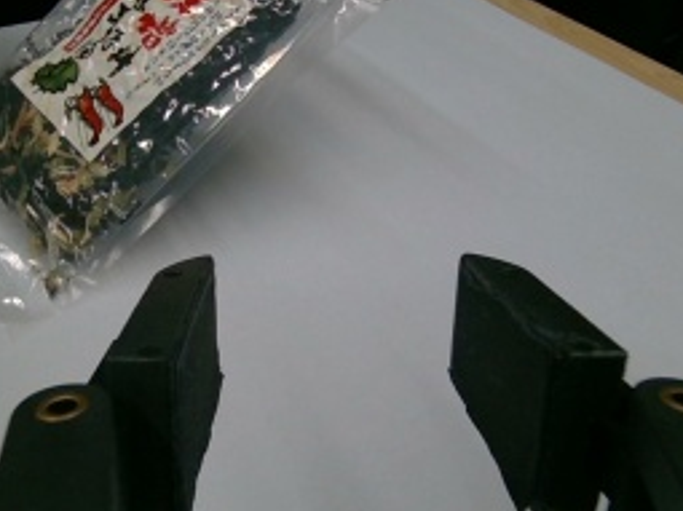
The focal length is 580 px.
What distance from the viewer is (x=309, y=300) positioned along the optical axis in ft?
0.927

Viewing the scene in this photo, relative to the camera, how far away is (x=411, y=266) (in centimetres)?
30.3

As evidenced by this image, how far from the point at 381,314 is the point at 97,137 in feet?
0.572

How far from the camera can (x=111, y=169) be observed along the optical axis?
29.2 centimetres

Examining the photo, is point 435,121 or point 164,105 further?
point 435,121

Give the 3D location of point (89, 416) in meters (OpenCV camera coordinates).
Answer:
(-0.028, 0.018, 0.063)

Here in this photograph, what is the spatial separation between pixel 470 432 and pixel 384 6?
0.407 metres

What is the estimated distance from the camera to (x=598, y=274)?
1.010 ft

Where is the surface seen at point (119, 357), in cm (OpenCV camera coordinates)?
(-2.7, 1.2, 6.9)

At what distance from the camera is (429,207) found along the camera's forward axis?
0.337m

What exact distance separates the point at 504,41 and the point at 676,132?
15.3 centimetres

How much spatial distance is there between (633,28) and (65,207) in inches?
62.82

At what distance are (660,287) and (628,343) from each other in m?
0.045

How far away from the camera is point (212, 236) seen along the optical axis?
309 millimetres

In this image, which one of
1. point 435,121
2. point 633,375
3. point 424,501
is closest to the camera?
point 424,501

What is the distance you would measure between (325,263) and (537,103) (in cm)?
21.9

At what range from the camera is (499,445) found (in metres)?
0.085

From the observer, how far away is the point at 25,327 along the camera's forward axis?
0.856ft

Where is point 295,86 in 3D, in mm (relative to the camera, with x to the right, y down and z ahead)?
(-33, -121, 416)

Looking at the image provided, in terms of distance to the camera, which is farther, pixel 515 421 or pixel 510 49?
pixel 510 49

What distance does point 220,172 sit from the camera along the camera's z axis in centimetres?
34.6

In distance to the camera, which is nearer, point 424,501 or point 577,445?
point 577,445

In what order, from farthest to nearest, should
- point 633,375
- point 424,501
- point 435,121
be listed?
point 435,121 > point 633,375 > point 424,501
